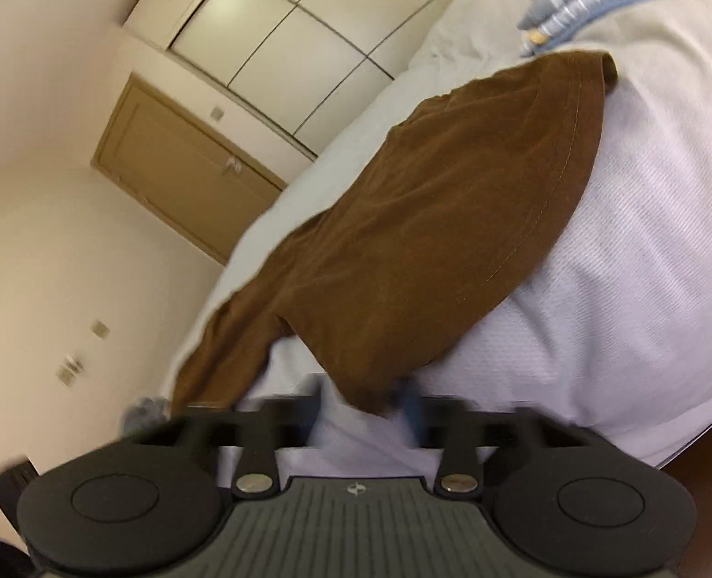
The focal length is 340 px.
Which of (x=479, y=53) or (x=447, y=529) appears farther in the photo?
(x=479, y=53)

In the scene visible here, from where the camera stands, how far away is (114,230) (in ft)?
6.813

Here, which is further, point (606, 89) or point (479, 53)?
point (479, 53)

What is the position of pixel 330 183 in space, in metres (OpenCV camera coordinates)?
(-0.057, -0.235, 0.728)

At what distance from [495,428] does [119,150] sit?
3167 millimetres

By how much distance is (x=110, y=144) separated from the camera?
2130mm

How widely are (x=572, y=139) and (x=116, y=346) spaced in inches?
87.83

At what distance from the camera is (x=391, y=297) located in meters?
0.176

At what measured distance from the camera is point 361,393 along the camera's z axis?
16.9 cm

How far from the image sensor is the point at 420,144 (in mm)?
243

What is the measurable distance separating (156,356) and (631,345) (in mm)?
2272

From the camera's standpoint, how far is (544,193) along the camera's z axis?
0.433 ft

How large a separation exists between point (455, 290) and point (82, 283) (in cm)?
235.8

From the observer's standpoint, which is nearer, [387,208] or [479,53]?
[387,208]

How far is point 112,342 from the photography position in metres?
1.652

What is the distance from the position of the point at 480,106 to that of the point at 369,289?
141mm

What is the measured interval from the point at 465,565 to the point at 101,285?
2444 mm

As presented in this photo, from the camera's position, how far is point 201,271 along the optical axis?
101.56 inches

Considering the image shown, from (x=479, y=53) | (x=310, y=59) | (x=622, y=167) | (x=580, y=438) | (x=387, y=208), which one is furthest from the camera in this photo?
(x=310, y=59)

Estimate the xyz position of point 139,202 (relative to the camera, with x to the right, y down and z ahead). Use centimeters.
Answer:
(-186.4, -76.9, 243.1)

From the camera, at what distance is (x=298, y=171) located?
241.9cm

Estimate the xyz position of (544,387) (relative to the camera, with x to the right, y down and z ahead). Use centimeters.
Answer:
(8.4, 4.3, 12.9)

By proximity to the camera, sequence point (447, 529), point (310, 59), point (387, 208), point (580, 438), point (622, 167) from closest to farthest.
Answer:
point (447, 529) < point (580, 438) < point (622, 167) < point (387, 208) < point (310, 59)
